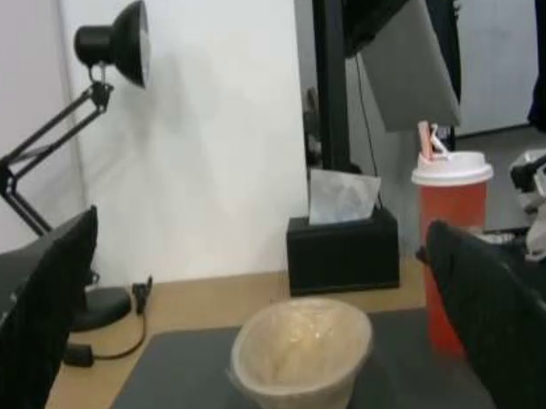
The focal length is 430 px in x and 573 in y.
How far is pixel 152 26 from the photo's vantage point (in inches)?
37.40

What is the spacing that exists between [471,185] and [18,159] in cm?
78.2

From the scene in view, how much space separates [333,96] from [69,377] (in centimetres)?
74.8

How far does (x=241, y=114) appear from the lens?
3.129ft

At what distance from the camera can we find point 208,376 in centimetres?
57.8

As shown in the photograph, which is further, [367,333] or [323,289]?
[323,289]

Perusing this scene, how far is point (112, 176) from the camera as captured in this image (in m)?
0.989

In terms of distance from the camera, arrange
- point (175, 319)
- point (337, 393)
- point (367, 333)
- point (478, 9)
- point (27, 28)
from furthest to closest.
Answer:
point (478, 9) > point (27, 28) > point (175, 319) > point (367, 333) > point (337, 393)

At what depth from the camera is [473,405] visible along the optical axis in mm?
472

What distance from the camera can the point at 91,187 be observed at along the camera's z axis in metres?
0.995

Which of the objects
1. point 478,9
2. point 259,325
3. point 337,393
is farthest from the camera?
point 478,9

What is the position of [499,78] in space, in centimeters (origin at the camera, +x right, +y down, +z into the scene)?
(136.1, -56.9, 277.7)

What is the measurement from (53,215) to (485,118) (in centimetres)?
262.5

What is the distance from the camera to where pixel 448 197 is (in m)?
0.532

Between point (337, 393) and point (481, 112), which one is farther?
point (481, 112)

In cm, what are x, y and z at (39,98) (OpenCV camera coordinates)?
(-54.7, -18.7, 95.6)

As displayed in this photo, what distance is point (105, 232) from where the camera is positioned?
0.999m

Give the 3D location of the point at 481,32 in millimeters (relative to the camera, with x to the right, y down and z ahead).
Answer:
(1240, -771, 2756)

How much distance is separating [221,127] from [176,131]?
104 mm

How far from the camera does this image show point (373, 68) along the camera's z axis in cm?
223.4

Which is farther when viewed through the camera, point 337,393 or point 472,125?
point 472,125

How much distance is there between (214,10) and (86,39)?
0.281 meters

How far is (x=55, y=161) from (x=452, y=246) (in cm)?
100.2
